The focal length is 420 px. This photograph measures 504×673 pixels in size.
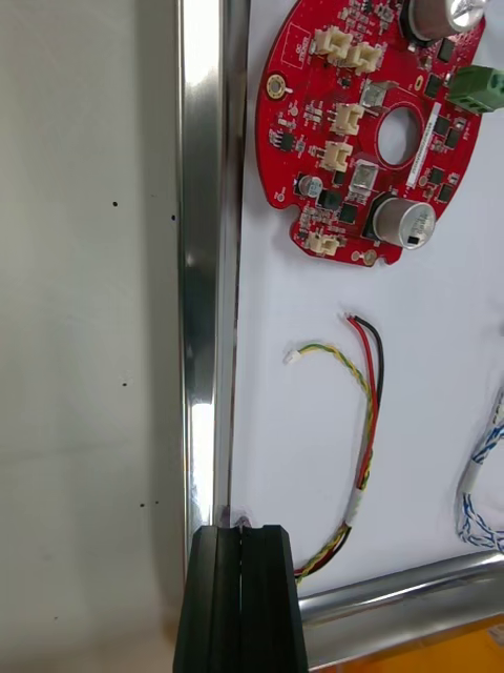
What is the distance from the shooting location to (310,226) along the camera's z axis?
0.144 meters

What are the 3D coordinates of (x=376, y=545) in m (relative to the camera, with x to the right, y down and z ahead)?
(0.077, 0.120, 0.236)

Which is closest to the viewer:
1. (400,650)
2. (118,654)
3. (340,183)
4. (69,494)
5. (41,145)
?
(41,145)

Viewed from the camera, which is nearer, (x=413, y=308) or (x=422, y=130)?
(x=422, y=130)

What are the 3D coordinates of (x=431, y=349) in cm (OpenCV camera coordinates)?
(8.6, 0.6, 19.0)

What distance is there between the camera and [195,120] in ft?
0.378

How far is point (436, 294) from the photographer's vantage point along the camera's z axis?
7.01 inches

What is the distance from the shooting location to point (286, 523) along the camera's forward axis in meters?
0.209

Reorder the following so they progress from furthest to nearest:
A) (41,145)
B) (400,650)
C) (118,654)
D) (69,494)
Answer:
(400,650) → (118,654) → (69,494) → (41,145)

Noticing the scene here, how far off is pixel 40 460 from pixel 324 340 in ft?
0.398

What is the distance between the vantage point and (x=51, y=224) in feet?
0.418

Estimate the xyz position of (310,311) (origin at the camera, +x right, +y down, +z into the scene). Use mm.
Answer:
(27, -10, 164)

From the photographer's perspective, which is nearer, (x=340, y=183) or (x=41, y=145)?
(x=41, y=145)

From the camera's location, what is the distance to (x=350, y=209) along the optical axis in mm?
146

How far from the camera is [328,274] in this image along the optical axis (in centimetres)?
16.0

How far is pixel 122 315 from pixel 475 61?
0.152 metres

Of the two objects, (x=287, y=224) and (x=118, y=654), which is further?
(x=118, y=654)

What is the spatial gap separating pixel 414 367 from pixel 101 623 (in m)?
0.195

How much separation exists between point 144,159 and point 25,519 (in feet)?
0.481

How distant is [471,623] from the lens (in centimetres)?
24.4

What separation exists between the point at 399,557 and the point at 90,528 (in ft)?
0.599

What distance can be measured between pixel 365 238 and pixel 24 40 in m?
0.120

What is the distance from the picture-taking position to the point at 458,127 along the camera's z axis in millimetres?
146
